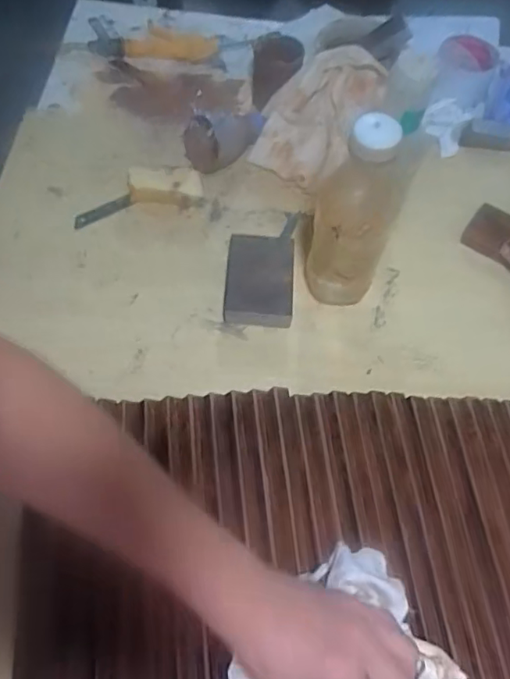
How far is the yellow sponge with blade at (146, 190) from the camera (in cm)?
62.2
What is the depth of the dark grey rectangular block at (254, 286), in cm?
59.0
